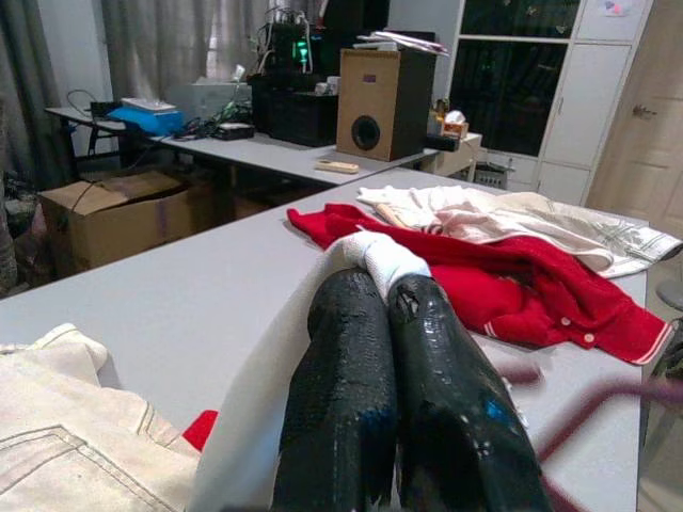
I want to know how far the point at (558, 214) is from the camera. Give it in centimetres. Tell me briefly.
88.7 centimeters or so.
Would you say the point at (520, 354) lies more than 20 centimeters from where the camera is? Yes or no?
Yes.
From this vantage point, how far off is the point at (589, 315) (centimetres)? Tell me briefly.
About 56.6 centimeters.
